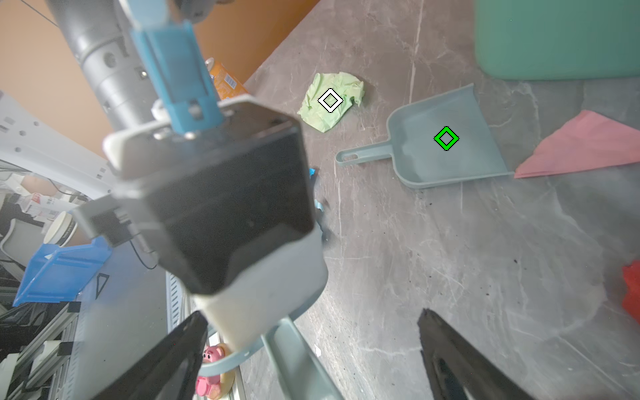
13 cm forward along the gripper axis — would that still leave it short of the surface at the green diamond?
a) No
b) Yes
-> b
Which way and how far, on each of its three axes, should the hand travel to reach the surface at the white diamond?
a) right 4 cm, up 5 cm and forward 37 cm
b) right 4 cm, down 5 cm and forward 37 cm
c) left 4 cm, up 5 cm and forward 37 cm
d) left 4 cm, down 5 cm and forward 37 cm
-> a
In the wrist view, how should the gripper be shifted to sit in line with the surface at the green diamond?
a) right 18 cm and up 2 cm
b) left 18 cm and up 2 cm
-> a
